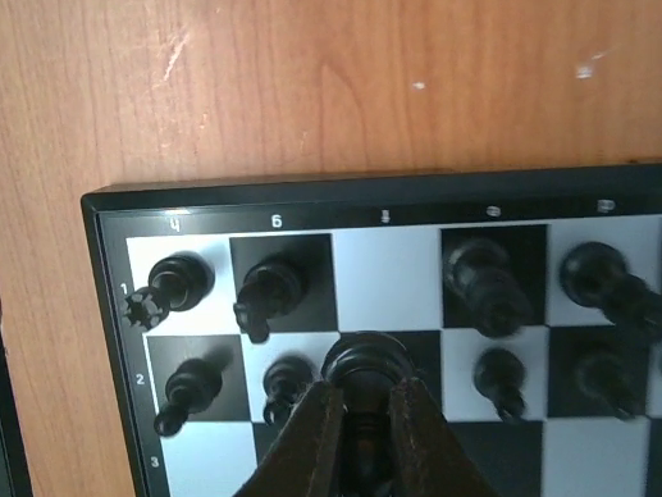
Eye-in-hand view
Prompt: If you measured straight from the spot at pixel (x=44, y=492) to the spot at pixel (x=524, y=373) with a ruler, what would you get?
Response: 192 mm

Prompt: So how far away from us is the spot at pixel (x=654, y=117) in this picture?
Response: 144 mm

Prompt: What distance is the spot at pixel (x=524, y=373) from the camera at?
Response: 149 mm

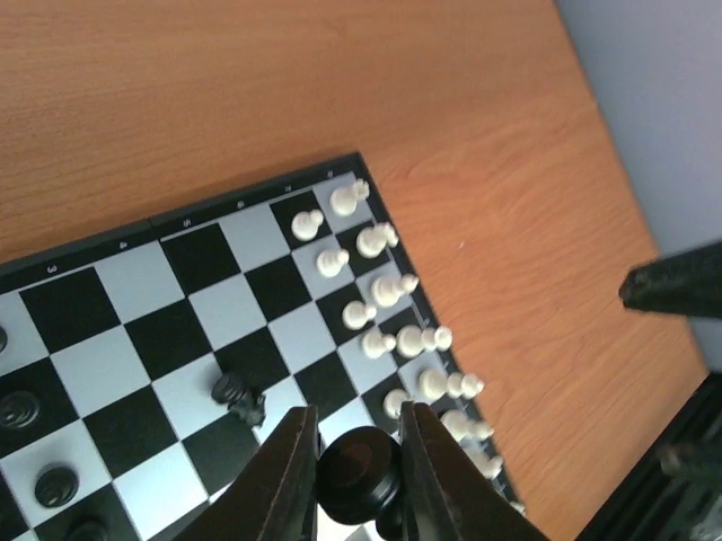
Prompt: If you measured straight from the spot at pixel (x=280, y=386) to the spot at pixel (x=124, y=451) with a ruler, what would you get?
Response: 79 mm

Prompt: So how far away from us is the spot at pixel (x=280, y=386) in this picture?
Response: 242 mm

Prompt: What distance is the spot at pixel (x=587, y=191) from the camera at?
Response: 445 mm

